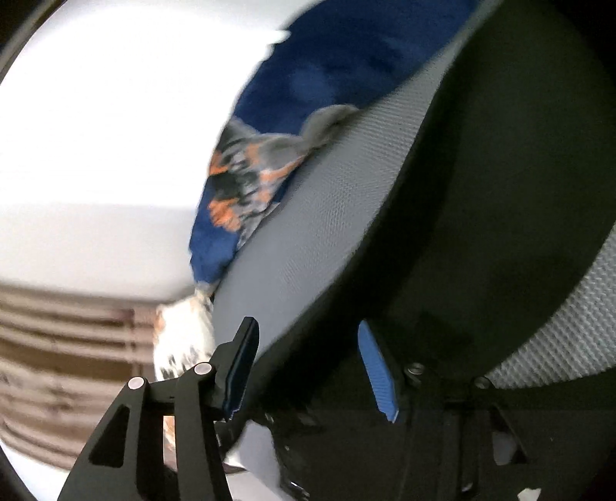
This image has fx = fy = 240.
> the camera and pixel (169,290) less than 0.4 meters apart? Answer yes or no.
no
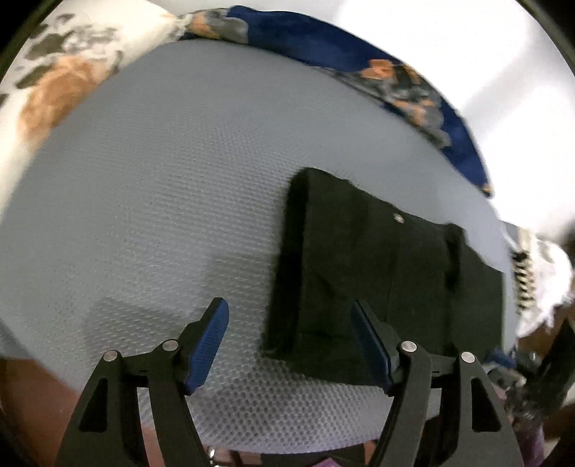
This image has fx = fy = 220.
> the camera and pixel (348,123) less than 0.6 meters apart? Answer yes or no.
yes
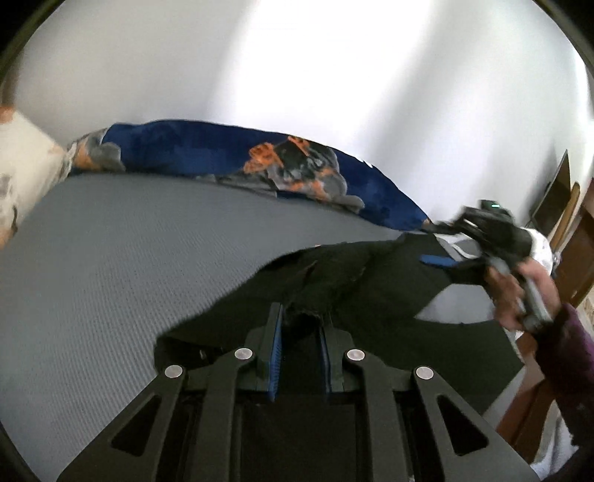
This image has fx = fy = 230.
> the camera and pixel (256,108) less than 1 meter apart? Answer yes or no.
yes
